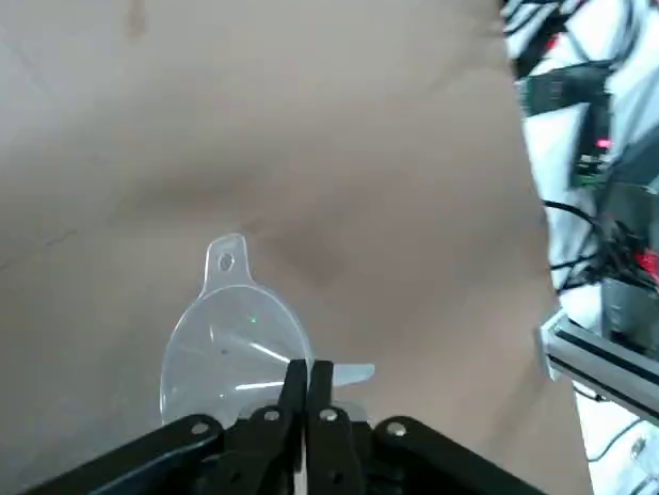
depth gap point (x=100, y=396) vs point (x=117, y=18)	0.039 meters
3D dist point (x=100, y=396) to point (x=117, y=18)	0.208 meters
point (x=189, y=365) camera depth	0.260 meters
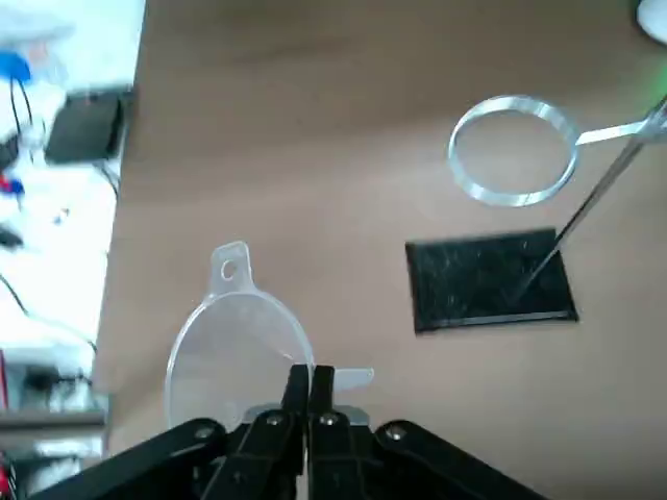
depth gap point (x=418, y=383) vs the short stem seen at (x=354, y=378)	0.237 meters
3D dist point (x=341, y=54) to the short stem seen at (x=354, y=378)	0.629 meters
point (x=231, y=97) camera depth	0.732 meters
